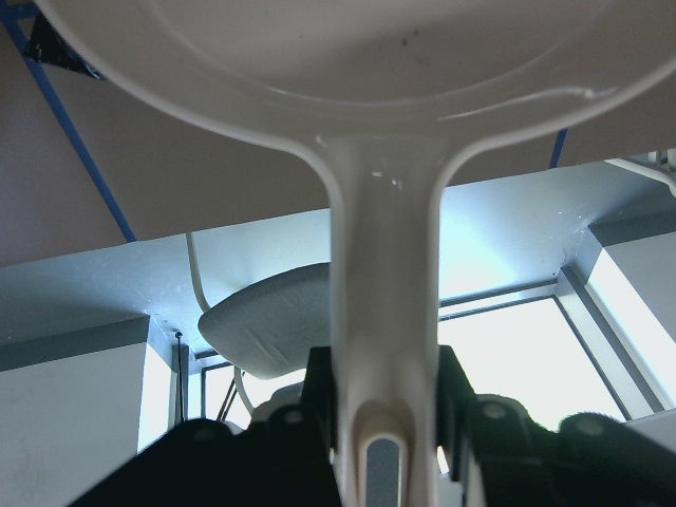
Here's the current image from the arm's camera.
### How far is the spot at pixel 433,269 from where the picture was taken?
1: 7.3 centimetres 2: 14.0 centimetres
2

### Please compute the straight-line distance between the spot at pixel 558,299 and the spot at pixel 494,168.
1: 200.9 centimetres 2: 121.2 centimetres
1

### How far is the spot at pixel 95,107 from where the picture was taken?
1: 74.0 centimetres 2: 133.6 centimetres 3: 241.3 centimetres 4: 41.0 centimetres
4

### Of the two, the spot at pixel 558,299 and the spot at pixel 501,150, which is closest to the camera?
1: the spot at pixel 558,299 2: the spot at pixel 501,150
2

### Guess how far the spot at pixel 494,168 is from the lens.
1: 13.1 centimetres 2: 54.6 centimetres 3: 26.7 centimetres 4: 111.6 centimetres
2

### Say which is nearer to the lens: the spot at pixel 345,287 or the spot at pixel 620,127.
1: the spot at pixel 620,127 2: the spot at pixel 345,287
2

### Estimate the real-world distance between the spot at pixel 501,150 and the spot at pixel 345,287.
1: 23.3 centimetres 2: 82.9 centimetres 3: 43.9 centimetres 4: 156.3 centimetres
3

